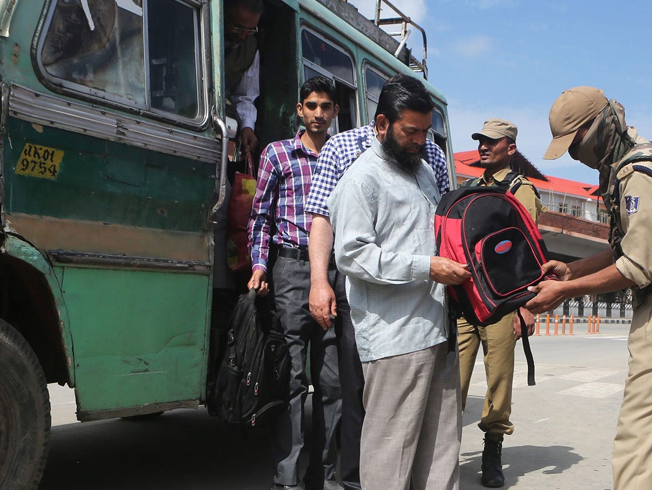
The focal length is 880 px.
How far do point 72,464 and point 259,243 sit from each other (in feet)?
6.22

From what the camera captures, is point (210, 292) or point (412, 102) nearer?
point (412, 102)

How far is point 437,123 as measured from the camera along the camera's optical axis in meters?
8.62

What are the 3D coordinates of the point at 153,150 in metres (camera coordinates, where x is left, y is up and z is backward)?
(0.77, 0.42, -4.03)

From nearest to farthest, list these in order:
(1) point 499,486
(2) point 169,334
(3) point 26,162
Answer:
(3) point 26,162 < (2) point 169,334 < (1) point 499,486

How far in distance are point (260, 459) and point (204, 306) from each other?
5.62 ft

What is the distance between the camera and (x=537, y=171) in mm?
45851

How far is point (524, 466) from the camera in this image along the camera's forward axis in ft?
18.5

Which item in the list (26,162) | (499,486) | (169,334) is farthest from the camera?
(499,486)

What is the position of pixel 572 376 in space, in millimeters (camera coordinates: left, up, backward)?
(-3358, -1794, -11677)

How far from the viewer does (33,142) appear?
11.3 feet

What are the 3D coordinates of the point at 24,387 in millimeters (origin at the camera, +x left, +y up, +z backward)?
(1125, -534, -3423)

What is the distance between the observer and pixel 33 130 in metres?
3.45

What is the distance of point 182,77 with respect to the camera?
4312 mm

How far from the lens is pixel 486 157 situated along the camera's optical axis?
5538 millimetres

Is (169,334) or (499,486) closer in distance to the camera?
(169,334)

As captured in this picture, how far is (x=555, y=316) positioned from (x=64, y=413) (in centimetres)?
3327

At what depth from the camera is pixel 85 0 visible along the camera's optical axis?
379 centimetres

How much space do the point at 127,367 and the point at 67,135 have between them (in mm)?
1014

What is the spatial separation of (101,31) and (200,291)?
1272mm

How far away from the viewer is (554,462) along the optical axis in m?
5.78

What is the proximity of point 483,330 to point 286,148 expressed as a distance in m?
1.52

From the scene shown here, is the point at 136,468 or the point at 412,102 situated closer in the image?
the point at 412,102
